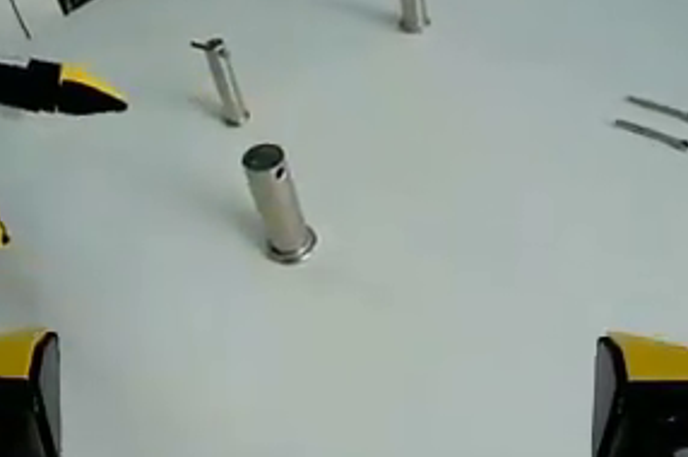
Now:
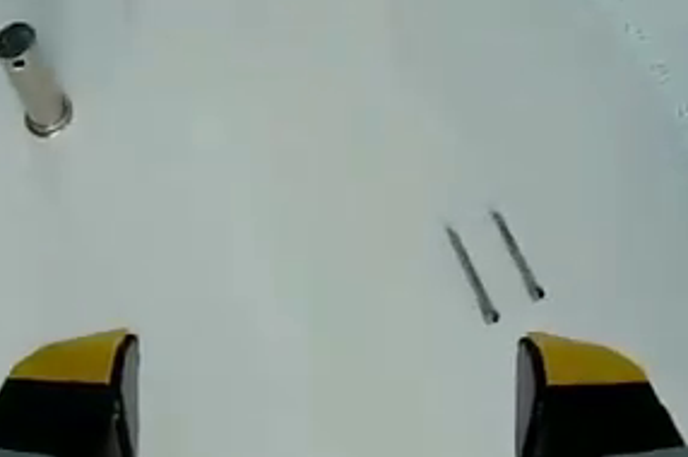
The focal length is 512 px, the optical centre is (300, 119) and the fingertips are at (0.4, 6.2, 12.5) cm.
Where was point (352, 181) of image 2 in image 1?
[538, 138]
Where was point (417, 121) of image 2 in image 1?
[537, 85]
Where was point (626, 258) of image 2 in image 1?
out of view
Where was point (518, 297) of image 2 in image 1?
[684, 127]
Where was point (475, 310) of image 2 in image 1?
[671, 150]
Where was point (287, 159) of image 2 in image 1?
[489, 154]
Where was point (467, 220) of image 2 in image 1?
[619, 110]
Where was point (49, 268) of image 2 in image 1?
[402, 335]
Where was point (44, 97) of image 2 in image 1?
[291, 219]
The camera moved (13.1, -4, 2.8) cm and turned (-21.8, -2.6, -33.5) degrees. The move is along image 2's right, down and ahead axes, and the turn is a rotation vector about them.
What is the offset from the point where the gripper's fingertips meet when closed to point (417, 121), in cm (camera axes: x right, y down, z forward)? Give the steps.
In image 1: (537, 85)
Lens distortion: too large to triangulate
Depth by eye ≈ 27.4 cm
Right of the camera = (x - centre x) × depth / focal length = (417 - 300) × 27.4 / 512 = 6.3 cm
Down from the camera = (y - centre y) × depth / focal length = (121 - 119) × 27.4 / 512 = 0.1 cm
Offset = (right, down, depth) - fingertips = (6.3, 0.1, 27.4) - (0.4, 6.2, 12.5) = (5.9, -6.1, 14.9) cm
Would closing now pinch that exact spot? no
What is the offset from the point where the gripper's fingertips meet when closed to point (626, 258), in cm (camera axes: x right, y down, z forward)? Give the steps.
In image 1: out of view, so can't triangulate
Depth by eye ≈ 25.2 cm
Right of the camera ≈ 19.4 cm
Down from the camera ≈ 8.3 cm
Offset = (right, down, depth) - fingertips = (19.4, 8.3, 25.2) - (0.4, 6.2, 12.5) = (19.0, 2.1, 12.7) cm
Would closing now pinch that exact spot? no
